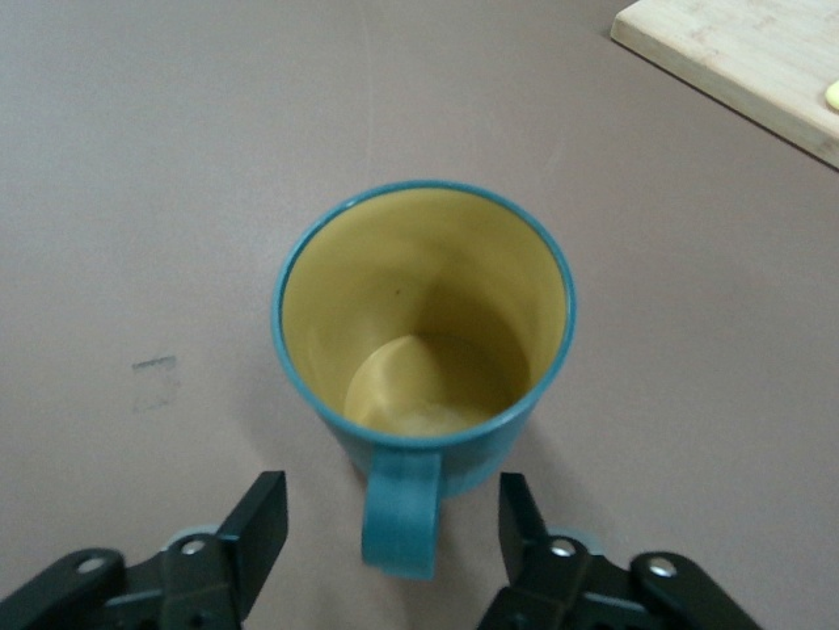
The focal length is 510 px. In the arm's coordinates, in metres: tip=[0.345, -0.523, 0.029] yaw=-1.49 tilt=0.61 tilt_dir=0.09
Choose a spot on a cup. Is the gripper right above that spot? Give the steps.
Cup: at (424, 307)
Going straight down, the gripper lands at: (391, 513)
Offset right in the picture ≈ 0.012 m
Offset up in the picture ≈ 0.082 m
Picture right, in the arm's axes = (cos(yaw), sin(yaw)) = (cos(-1.49), sin(-1.49)) = (0.081, -0.997)
Picture up, in the arm's axes = (-sin(yaw), cos(yaw)) = (0.997, 0.081)
Move = offset right · picture right + offset up · picture up = 0.012 · (0.081, -0.997) + 0.082 · (0.997, 0.081) = (0.083, -0.005) m
Target = tip + move = (0.345, -0.523) + (0.083, -0.005) = (0.428, -0.528) m
Length of the move = √(0.083² + (-0.005)²) = 0.083 m
Lined up (within 0.02 m)? 0.083 ≥ 0.02, so no
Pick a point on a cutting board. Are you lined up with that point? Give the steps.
Cutting board: at (762, 55)
Going straight down, the gripper lands at: (391, 513)
Offset right in the picture ≈ 0.223 m
Offset up in the picture ≈ 0.266 m
Picture right, in the arm's axes = (cos(yaw), sin(yaw)) = (cos(-1.49), sin(-1.49)) = (0.081, -0.997)
Picture up, in the arm's axes = (-sin(yaw), cos(yaw)) = (0.997, 0.081)
Move = offset right · picture right + offset up · picture up = 0.223 · (0.081, -0.997) + 0.266 · (0.997, 0.081) = (0.283, -0.201) m
Target = tip + move = (0.345, -0.523) + (0.283, -0.201) = (0.628, -0.724) m
Length of the move = √(0.283² + (-0.201)²) = 0.347 m
Lined up (within 0.02 m)? 0.347 ≥ 0.02, so no
